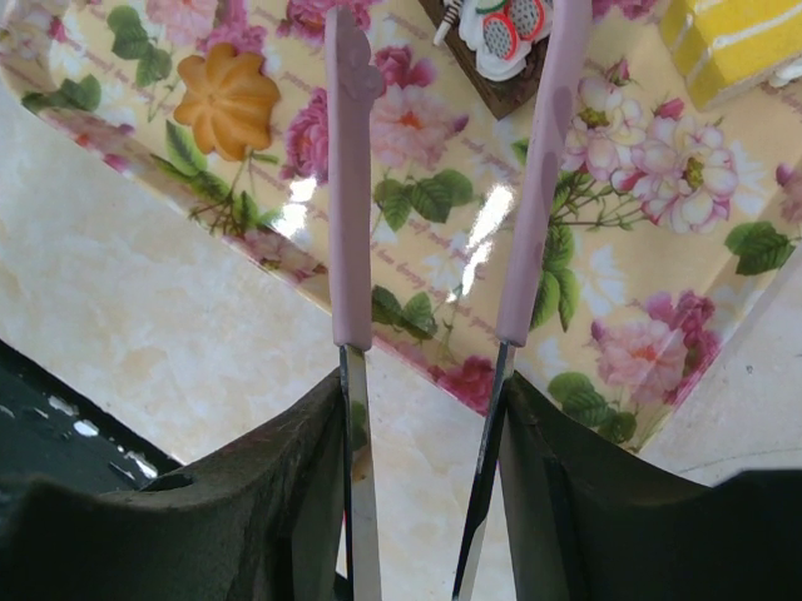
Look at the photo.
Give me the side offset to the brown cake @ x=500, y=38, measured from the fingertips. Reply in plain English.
From here, 0.020 metres right.
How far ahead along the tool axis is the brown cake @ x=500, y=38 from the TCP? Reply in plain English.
Close to 0.073 metres.
